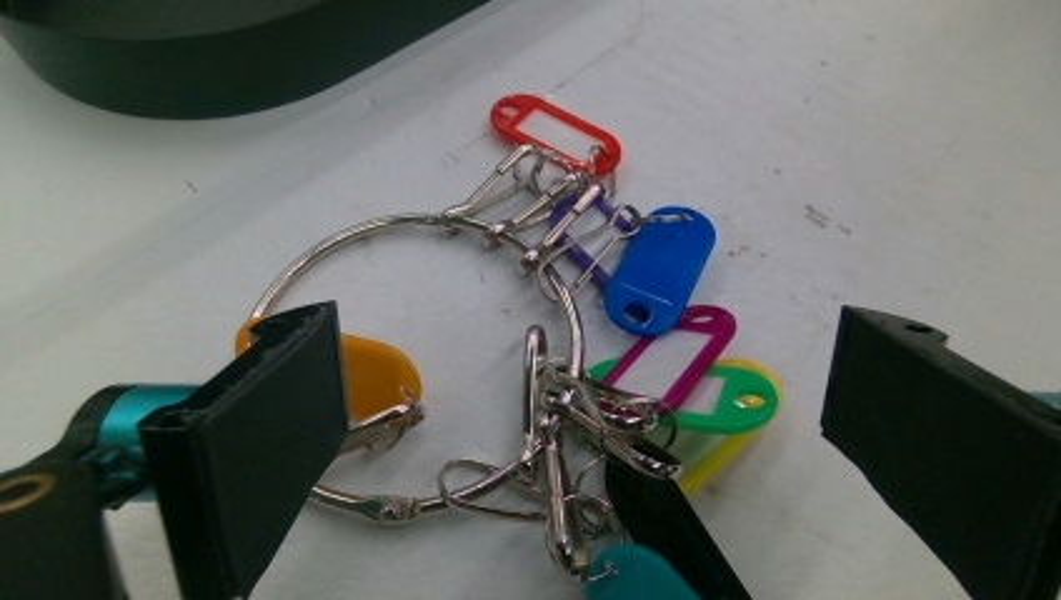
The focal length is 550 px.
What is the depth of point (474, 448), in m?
0.135
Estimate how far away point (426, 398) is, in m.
0.140
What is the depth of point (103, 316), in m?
0.146
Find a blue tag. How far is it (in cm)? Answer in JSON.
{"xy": [669, 251], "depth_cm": 15.8}
